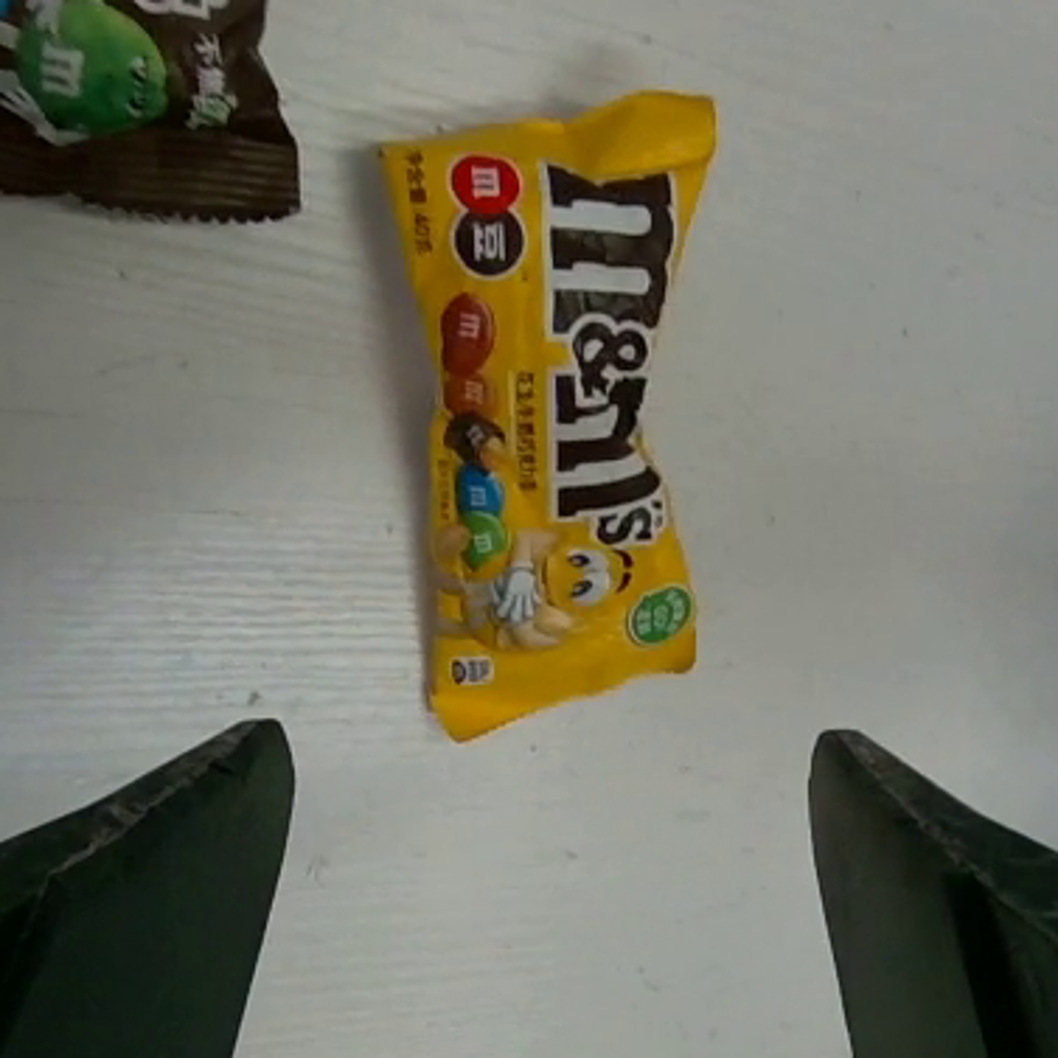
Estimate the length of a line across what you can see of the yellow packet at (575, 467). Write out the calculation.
Real span ≈ 12.2 cm
Endpoints: (547, 121), (594, 694)
Span in the image = √((594 − 547)² + (694 − 121)²) = 575 px
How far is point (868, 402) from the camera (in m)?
0.28
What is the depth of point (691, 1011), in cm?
32.4
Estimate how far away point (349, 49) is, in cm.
20.1
